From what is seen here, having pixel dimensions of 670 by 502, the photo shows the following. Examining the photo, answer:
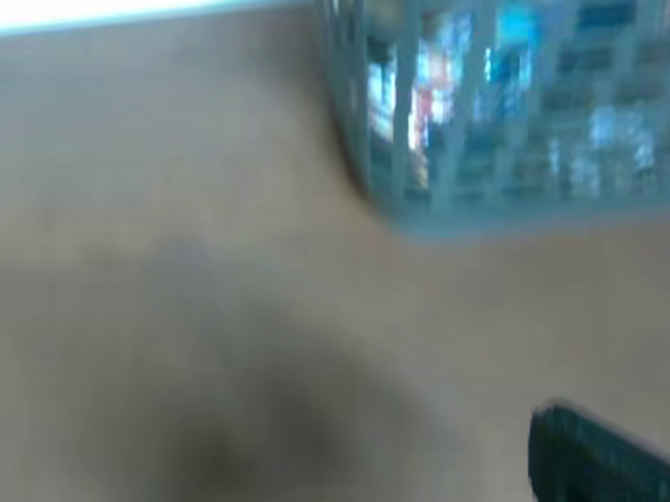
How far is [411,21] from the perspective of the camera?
24.5cm

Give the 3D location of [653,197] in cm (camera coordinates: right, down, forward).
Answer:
(21.1, -3.7, 40.1)

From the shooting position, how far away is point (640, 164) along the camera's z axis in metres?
0.363

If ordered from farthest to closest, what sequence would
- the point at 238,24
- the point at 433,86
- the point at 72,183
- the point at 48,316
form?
the point at 238,24, the point at 72,183, the point at 48,316, the point at 433,86

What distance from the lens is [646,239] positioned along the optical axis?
394 mm

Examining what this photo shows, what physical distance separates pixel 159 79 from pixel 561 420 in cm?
49.5

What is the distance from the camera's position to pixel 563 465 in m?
0.089

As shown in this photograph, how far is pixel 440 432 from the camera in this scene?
0.988ft

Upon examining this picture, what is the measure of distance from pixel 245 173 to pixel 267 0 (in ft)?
0.932

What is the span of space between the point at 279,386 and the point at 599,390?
173 mm

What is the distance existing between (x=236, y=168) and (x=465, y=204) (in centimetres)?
17.6

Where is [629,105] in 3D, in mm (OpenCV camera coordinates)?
(153, -77, 311)

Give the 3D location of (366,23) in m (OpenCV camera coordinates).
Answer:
(0.014, -0.108, 0.264)

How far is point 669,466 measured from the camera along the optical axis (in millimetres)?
76

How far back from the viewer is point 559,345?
339 mm

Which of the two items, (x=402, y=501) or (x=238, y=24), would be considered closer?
(x=402, y=501)

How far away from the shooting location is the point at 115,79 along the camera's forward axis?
0.502 m

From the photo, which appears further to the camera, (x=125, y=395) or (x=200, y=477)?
(x=125, y=395)

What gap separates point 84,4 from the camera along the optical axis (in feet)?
1.887

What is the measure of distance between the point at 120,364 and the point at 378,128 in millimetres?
202

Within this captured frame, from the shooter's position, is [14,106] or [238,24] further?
[238,24]

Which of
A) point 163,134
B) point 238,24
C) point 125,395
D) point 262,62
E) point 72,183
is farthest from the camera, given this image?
point 238,24

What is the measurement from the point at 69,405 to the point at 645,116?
1.169ft
